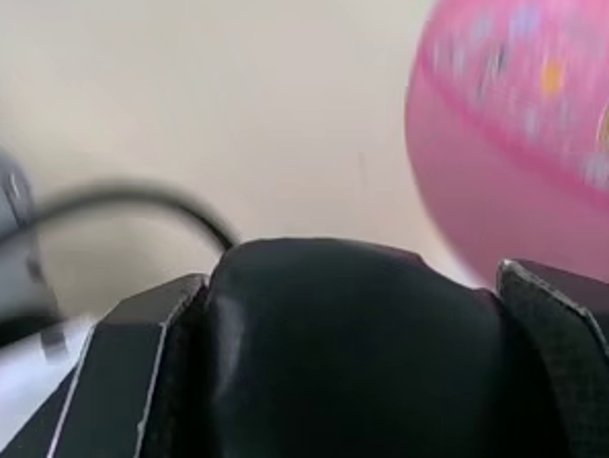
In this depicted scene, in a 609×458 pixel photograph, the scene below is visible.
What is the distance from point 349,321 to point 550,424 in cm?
2.2

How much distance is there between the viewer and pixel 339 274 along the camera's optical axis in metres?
0.086

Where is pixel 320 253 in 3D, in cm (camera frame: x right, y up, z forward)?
(0.2, -0.3, 8.8)

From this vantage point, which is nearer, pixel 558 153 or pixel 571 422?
pixel 571 422

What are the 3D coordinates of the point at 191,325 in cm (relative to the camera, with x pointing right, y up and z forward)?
(-1.2, -1.0, 8.4)

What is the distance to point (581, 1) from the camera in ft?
0.808

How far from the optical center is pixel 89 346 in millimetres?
74

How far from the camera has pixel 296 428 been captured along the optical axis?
7.1cm

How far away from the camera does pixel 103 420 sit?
2.58 inches

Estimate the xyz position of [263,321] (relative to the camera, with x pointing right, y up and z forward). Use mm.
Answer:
(-4, -9, 78)

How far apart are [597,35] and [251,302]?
7.77 inches

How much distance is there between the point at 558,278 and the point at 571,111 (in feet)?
0.571

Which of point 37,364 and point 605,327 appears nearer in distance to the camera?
point 605,327

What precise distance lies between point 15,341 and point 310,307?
0.179 meters

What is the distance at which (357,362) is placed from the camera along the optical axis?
7.7cm

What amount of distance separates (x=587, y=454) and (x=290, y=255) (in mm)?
35

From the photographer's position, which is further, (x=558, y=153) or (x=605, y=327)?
(x=558, y=153)

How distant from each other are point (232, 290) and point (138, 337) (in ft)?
0.038

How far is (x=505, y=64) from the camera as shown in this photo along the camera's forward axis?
260mm

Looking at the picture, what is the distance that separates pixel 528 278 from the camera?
9.0 cm

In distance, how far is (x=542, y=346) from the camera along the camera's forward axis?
0.085 metres
